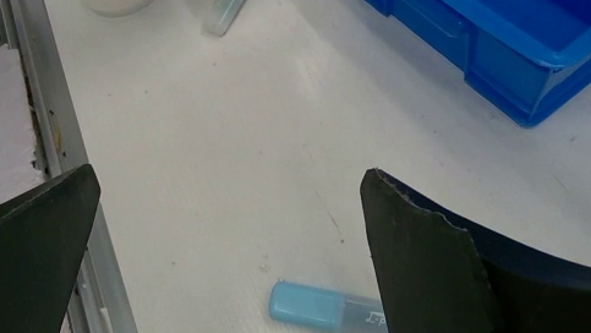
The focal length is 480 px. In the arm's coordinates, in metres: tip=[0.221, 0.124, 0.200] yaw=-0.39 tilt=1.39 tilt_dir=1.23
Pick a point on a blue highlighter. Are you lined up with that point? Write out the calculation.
Blue highlighter: pixel (332, 307)
Going straight down, the gripper lands at: (317, 285)
Error right in the picture: about 0.009 m
Error up in the picture: about -0.015 m
Picture right, in the arm's axes = (cos(yaw), sin(yaw)) = (cos(-0.39), sin(-0.39)) = (0.925, -0.380)
Picture up, in the arm's axes = (-sin(yaw), cos(yaw)) = (0.380, 0.925)
Move = error right * picture right + error up * picture up = 0.009 * (0.925, -0.380) + (-0.015) * (0.380, 0.925) = (0.003, -0.017) m
Target = tip + move = (0.221, 0.124) + (0.003, -0.017) = (0.224, 0.107) m
Distance to move = sqrt(0.003^2 + (-0.017)^2) = 0.017 m
Lined up (within 0.02 m)? 0.017 < 0.02, so yes
